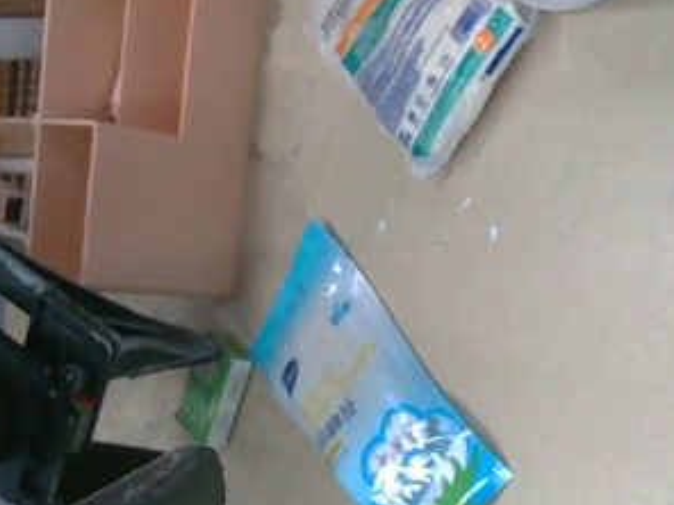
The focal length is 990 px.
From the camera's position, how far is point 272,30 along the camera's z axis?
56.4 centimetres

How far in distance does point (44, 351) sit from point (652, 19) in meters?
0.308

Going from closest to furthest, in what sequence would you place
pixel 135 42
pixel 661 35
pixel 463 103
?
pixel 661 35 → pixel 463 103 → pixel 135 42

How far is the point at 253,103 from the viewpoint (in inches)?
22.52

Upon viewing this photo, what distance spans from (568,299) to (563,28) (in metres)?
0.112

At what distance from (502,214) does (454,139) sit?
41mm

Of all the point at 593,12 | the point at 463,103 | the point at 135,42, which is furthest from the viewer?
the point at 135,42

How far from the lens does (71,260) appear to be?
56.4 cm

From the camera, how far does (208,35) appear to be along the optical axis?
552mm

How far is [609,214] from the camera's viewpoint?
0.384 meters

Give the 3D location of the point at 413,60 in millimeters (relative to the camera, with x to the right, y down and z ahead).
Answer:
(36, -86, 456)

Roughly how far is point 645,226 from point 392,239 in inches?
5.58

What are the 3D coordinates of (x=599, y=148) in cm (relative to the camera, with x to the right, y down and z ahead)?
(10.5, -4.2, 39.0)

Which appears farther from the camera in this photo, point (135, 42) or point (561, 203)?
point (135, 42)

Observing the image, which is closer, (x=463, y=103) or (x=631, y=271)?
(x=631, y=271)

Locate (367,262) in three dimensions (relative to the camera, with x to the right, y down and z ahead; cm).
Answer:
(1.7, 0.5, 49.2)

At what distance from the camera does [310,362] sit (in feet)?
1.645

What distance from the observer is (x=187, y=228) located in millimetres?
553

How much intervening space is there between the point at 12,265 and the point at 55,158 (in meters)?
0.085

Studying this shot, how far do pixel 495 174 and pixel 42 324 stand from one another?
22.0cm

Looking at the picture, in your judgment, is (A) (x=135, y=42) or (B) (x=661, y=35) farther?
(A) (x=135, y=42)

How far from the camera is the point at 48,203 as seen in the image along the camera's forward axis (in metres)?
0.565

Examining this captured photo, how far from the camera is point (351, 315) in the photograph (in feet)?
1.590
